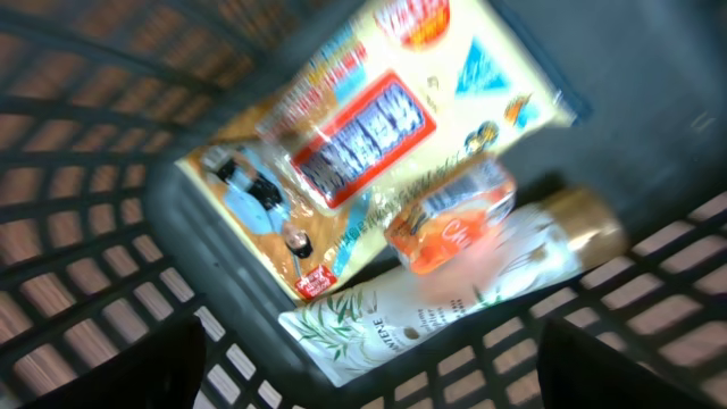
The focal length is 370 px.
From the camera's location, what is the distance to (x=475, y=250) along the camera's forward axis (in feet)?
0.752

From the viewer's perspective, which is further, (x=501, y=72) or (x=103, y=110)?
(x=501, y=72)

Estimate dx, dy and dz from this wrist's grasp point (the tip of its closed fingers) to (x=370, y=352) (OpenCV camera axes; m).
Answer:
(0.005, 0.063, 0.146)

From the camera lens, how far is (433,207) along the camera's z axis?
0.199 m

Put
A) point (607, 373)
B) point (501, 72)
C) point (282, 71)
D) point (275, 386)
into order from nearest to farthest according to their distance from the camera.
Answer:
1. point (607, 373)
2. point (501, 72)
3. point (282, 71)
4. point (275, 386)

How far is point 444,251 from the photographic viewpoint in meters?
0.211

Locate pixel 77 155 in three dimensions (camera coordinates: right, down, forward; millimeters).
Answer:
(-151, -27, 192)

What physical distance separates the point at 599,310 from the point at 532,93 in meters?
0.129

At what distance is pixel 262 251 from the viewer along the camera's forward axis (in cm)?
25.1

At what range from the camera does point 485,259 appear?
0.222m

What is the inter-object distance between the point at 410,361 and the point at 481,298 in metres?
0.090

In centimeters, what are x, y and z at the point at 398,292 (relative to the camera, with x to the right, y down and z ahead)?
(2.1, 5.5, 23.3)

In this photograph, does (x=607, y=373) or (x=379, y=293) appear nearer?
(x=607, y=373)

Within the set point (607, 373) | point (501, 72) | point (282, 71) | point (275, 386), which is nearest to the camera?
point (607, 373)

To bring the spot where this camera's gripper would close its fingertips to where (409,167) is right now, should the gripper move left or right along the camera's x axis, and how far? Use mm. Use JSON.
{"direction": "right", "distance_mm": 28}

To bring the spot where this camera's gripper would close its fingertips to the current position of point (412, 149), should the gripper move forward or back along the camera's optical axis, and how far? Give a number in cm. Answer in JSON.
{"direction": "forward", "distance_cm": 12.1}

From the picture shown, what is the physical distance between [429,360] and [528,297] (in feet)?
0.270

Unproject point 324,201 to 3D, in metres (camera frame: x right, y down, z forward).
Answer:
(-0.026, -0.003, 0.235)

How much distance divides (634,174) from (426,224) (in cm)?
14.8

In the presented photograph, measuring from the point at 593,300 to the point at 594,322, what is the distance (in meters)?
0.017

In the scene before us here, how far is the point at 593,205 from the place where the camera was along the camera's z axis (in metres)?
0.210

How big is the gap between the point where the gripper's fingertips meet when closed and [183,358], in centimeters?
4.2

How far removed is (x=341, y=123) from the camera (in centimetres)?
21.8

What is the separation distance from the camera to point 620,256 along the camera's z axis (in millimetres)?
230

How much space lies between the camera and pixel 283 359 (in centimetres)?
28.5

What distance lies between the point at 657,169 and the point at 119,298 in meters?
0.341

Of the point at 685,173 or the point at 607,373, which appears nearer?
the point at 607,373
